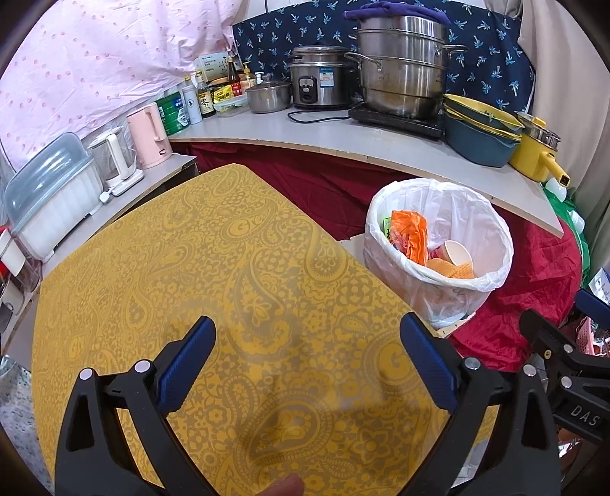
How far is the spot at 386,208 from me, looking through this camera (centimetres)? -> About 39.9 cm
Which would the camera see as farther away: the spot at 221,344 or the spot at 192,173? -> The spot at 192,173
What's the distance from my viewpoint to the spot at 305,249 (centimetres)? -> About 32.4 cm
How far is the spot at 289,146 from me, looking through this camera (centimetres)? -> About 54.4 cm
From where this photo was taken, how far away is the spot at 189,74 (centimetres)? -> About 85.0 cm
Tell me how far it is between the spot at 192,173 and the spot at 189,74. I need it in centimetres. -> About 66.2 cm
Could you work out the distance between the spot at 221,344 and the spot at 289,146 (centimetres)? -> About 47.6 cm
distance camera the spot at 378,87
I need it in centimetres. -> About 51.0 cm
